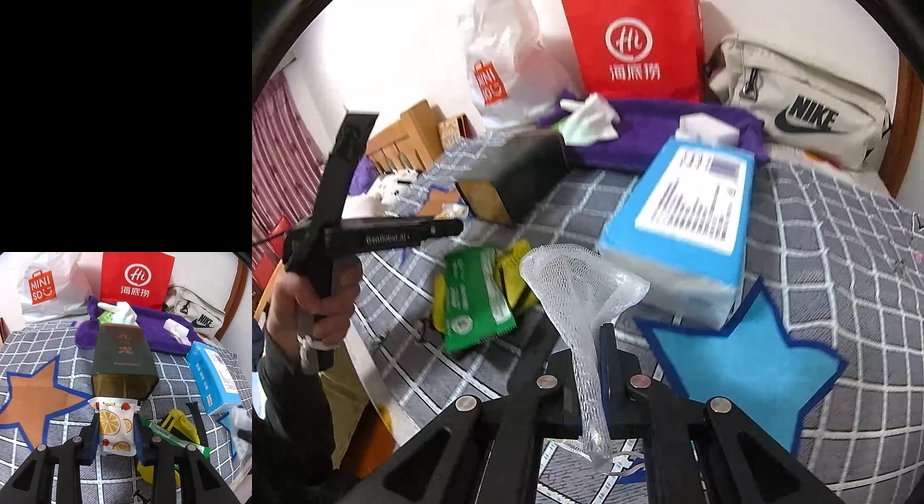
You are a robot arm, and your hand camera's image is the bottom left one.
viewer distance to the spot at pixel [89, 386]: 0.18m
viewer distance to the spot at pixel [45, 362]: 0.19m
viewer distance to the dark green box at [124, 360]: 0.14m
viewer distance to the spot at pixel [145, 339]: 0.18m
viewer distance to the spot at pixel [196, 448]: 0.06m
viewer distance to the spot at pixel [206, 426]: 0.17m
